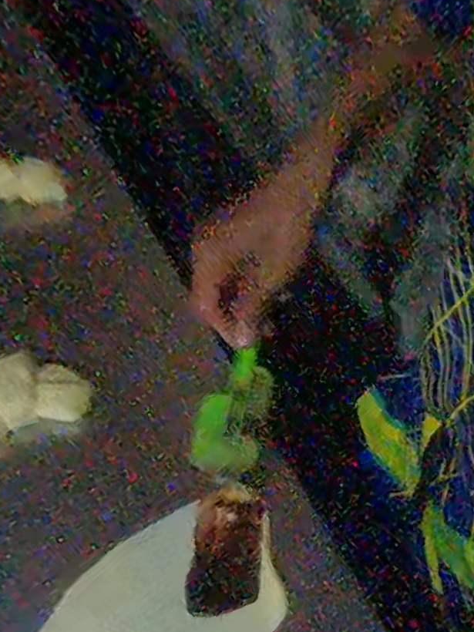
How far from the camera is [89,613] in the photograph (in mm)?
412

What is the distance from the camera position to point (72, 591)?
16.60 inches

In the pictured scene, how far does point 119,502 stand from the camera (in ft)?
1.503

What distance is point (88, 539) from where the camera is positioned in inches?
17.53

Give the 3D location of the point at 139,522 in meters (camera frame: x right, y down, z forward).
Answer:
(-0.071, 0.155, 0.448)

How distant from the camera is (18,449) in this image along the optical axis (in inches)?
19.35

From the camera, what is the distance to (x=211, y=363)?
46.8cm

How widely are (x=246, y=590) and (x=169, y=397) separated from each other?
0.158m

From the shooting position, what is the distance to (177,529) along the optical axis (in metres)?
0.443

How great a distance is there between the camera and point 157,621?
0.404m

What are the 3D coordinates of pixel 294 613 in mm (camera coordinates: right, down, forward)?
(38, 206, 389)

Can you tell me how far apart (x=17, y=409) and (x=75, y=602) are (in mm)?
162

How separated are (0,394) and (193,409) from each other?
158 millimetres

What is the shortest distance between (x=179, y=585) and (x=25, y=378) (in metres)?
0.212

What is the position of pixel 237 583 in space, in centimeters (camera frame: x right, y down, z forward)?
(-0.1, 19.1, 41.1)

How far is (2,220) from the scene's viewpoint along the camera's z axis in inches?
25.69
